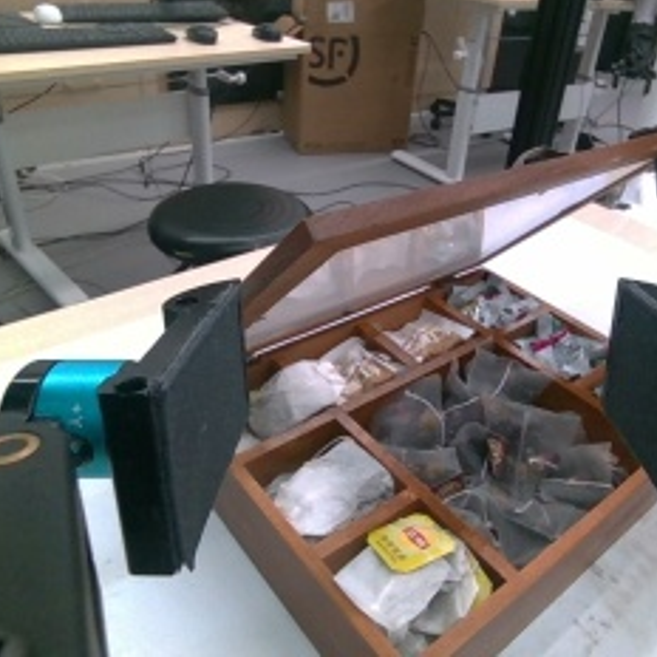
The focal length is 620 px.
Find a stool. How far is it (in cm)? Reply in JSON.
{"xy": [222, 219], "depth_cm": 112.7}
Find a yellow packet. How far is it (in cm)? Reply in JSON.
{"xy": [409, 542], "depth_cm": 26.5}
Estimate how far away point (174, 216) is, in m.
1.12
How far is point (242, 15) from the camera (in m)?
2.36
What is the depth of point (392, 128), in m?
2.82
